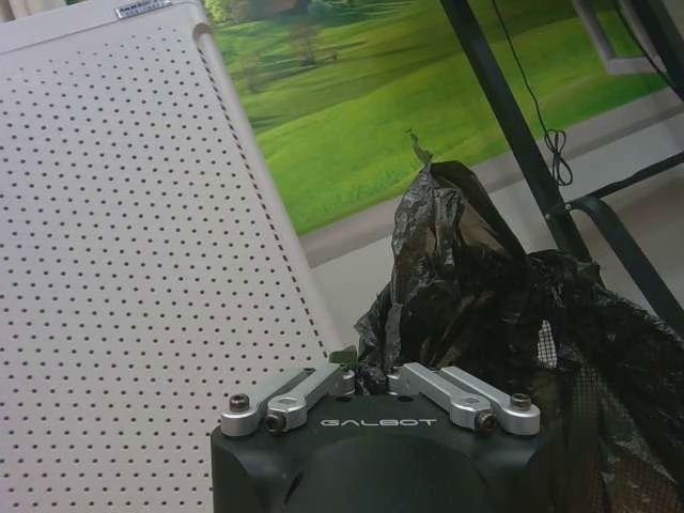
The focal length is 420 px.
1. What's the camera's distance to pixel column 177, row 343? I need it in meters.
Depth: 0.485m.
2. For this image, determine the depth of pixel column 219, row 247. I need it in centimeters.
It's about 50.5cm away.
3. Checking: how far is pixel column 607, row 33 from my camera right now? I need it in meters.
Its depth is about 1.209m.
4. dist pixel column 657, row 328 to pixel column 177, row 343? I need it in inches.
Somewhere around 17.8in.
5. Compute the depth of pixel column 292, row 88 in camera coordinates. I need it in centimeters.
About 109.8cm.
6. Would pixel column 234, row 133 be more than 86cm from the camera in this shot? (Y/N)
N
